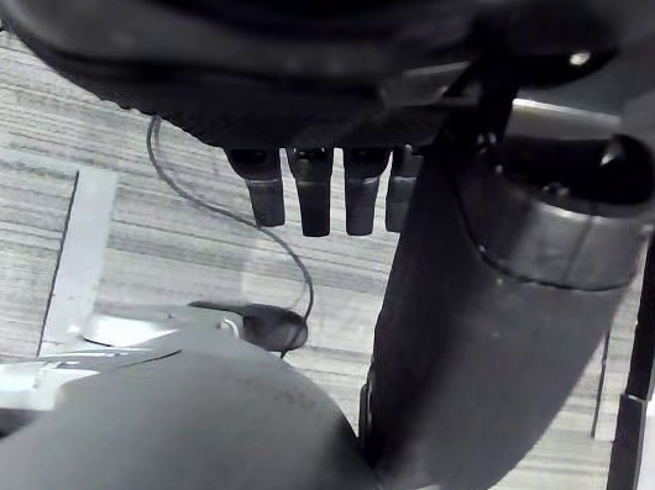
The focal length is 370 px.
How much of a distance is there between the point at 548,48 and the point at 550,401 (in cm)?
5.2

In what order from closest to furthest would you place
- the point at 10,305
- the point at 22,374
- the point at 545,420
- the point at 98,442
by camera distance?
the point at 545,420 → the point at 98,442 → the point at 22,374 → the point at 10,305

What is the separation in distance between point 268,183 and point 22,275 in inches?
21.77

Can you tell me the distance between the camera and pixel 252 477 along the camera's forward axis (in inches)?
2.82

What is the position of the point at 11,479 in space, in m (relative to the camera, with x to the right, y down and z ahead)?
(-0.076, 0.057, 0.096)

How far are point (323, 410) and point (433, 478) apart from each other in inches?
1.75

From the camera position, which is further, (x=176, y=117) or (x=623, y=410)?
(x=623, y=410)

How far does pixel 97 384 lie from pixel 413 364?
0.358 feet

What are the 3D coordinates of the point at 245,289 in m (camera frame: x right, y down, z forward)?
(-0.125, 0.070, 0.598)

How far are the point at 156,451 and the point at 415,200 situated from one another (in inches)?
2.78

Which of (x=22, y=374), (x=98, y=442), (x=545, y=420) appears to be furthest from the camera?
(x=22, y=374)

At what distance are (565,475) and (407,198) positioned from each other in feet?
2.802

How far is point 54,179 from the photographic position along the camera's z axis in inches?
22.21

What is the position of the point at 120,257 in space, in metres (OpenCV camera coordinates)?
(-0.290, 0.019, 0.571)

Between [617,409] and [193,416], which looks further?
[617,409]

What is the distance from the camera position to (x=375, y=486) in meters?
0.081

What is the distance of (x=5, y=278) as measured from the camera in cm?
54.9

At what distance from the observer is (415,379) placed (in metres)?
0.060

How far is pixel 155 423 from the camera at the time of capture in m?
0.088

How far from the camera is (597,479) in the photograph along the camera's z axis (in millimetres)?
696

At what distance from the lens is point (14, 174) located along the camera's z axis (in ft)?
1.831

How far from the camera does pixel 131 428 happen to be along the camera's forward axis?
8.6 centimetres

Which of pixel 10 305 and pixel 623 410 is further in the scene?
pixel 623 410
